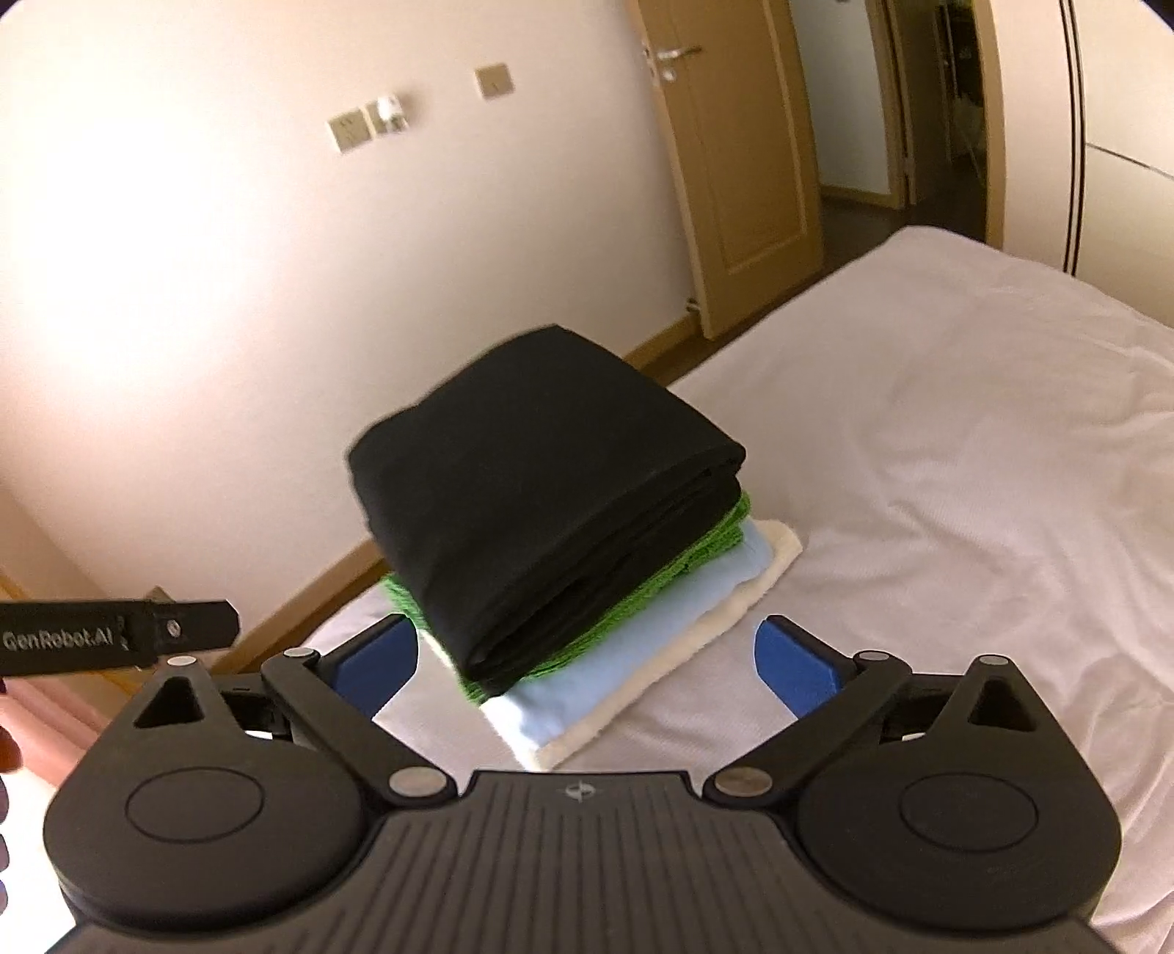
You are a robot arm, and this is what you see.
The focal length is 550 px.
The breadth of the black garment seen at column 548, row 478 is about 21.9 cm.
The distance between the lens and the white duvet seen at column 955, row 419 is 50.1 cm.
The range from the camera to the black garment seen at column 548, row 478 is 34.9 cm.
